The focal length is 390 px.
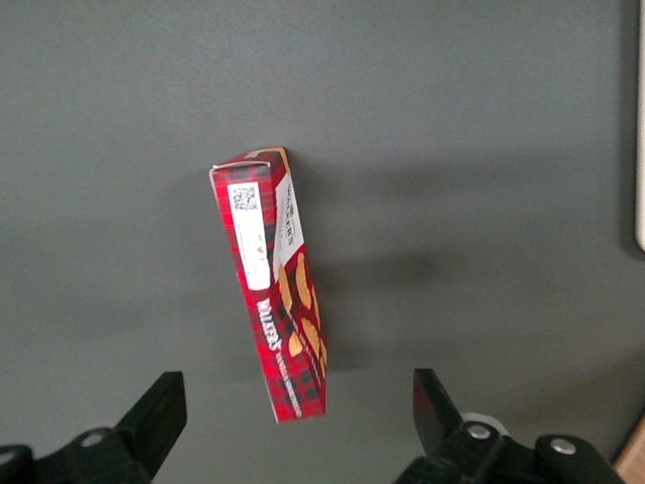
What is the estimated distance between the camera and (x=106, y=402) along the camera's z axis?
0.441 metres

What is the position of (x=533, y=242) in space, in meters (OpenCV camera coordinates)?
(0.197, -0.005, 0.368)

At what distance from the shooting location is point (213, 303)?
1.298 ft

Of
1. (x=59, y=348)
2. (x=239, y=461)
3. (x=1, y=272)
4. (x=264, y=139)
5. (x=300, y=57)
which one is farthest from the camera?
(x=239, y=461)

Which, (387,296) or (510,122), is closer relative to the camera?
(510,122)

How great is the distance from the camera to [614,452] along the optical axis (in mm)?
452

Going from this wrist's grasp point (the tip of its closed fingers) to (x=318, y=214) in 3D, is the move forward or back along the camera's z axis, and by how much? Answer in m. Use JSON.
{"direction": "forward", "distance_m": 0.199}

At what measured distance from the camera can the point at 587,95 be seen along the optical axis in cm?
32.4

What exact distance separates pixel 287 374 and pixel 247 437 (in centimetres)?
20.8

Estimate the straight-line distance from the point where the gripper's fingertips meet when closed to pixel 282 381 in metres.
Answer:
0.149

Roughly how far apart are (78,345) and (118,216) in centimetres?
15.9

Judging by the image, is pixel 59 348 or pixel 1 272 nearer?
pixel 1 272

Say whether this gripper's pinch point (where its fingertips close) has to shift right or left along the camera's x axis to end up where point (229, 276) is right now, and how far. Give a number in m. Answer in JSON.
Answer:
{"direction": "left", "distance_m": 0.083}

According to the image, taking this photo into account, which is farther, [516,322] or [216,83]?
[516,322]

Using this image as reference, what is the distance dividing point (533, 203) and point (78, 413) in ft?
1.760

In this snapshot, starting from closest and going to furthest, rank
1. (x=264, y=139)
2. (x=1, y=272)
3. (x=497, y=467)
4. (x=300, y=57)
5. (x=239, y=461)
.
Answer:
(x=497, y=467)
(x=300, y=57)
(x=264, y=139)
(x=1, y=272)
(x=239, y=461)

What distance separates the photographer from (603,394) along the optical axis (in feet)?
1.393

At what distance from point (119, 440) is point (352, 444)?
0.404 metres

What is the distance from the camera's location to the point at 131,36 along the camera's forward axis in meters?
0.315

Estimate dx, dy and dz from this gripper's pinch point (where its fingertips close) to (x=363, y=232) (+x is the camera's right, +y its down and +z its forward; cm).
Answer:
(4.8, -6.6, 20.4)

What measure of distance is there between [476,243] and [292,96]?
214 millimetres

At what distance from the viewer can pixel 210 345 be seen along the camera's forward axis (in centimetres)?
41.3

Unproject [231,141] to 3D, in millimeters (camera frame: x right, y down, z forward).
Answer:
(-82, -93, 342)

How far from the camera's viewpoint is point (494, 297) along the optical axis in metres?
0.388

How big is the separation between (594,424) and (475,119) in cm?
37.0

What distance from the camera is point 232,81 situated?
0.325m

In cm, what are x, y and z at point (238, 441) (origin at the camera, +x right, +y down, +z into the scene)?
(-10.2, 22.8, 45.7)
